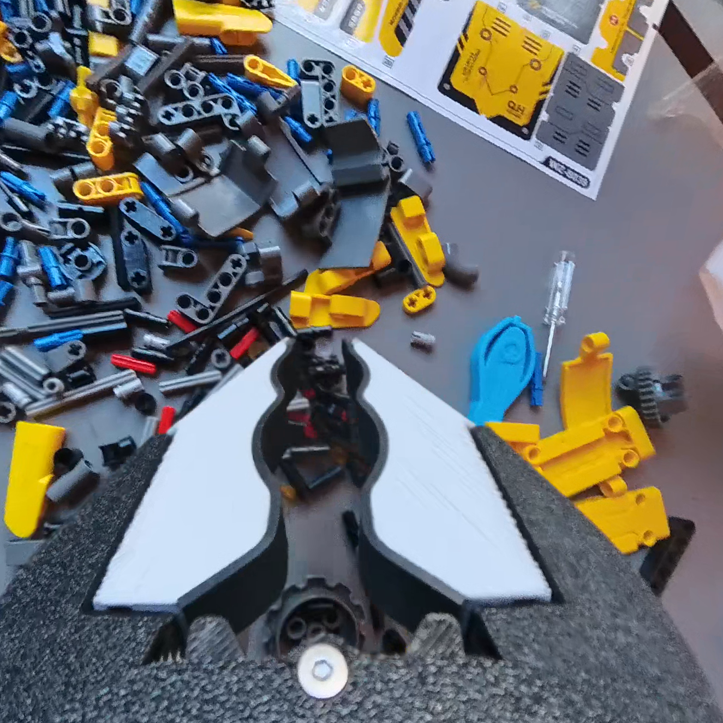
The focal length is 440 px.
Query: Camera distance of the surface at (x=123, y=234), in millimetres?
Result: I'd say 163 mm.
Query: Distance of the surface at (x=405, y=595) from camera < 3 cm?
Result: No
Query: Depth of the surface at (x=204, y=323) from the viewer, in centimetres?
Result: Around 16.7 cm.
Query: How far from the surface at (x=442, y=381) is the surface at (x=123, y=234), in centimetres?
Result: Roughly 14.2 cm.
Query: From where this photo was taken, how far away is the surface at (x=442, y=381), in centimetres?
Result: 19.7 cm or so.
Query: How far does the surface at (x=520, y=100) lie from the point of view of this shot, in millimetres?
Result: The surface at (x=520, y=100) sits about 229 mm away.
